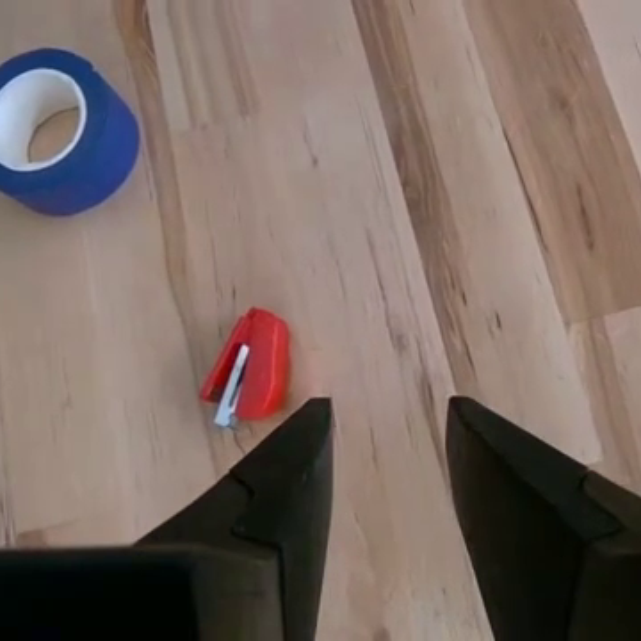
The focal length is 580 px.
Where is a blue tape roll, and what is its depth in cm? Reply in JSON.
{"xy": [48, 81], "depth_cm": 23.1}
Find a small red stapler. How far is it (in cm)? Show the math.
Position in the image: (246, 383)
Edge pixels: (224, 426), (282, 322)
Size in pixels = √((282 − 224)² + (426 − 322)²) = 119 px
Physical size ≈ 4.3 cm
Distance from the camera = focal length × physical size / size in pixels = 580 × 4.3 / 119 = 21.0 cm
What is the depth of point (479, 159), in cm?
22.6
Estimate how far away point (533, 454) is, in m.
0.080
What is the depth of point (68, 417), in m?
0.227
